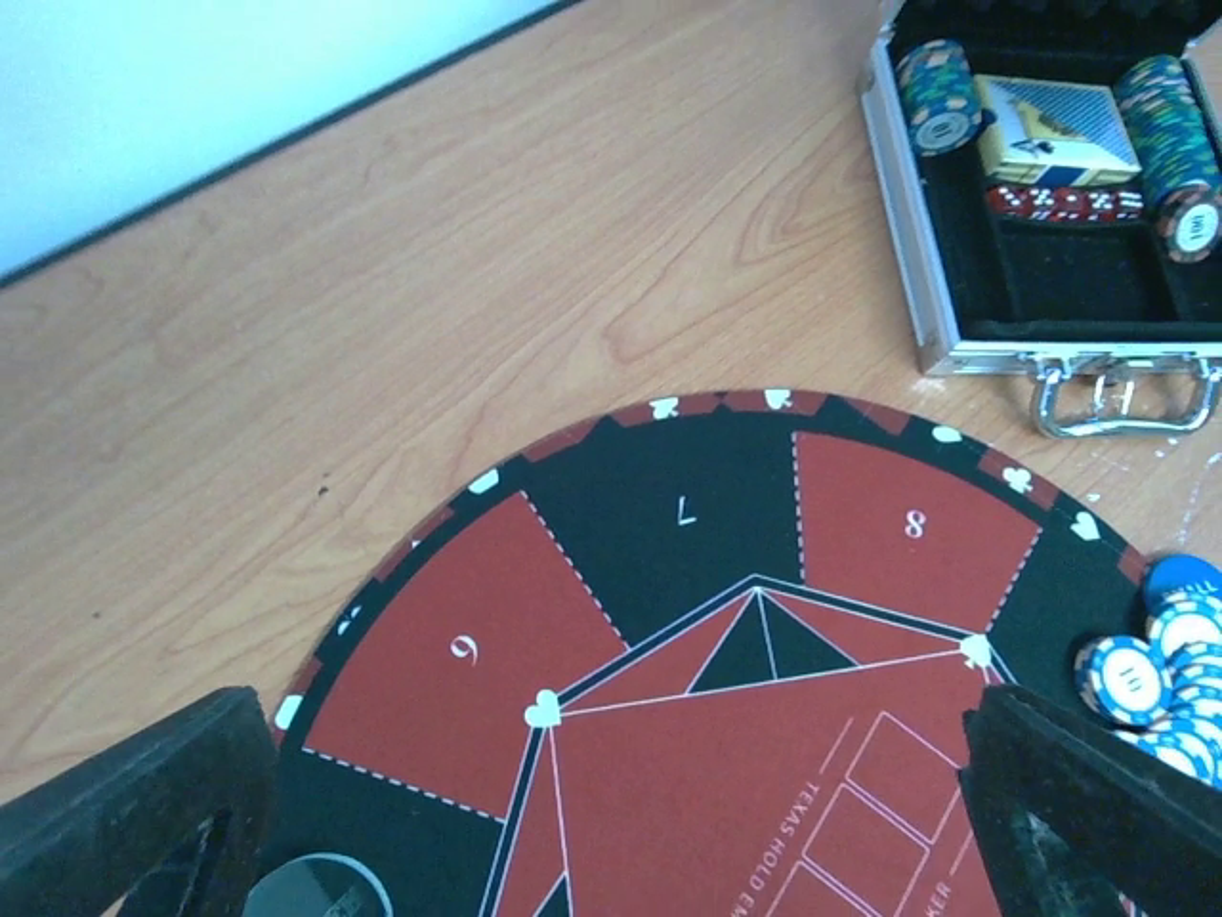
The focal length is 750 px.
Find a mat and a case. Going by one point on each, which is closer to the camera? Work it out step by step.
Mat: pixel (766, 554), depth ≈ 35.4 cm
Case: pixel (957, 287), depth ≈ 40.7 cm
Depths: 35.4 < 40.7
Closer to the camera: mat
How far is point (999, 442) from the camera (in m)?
0.391
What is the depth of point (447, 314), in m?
0.380
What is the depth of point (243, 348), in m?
0.361
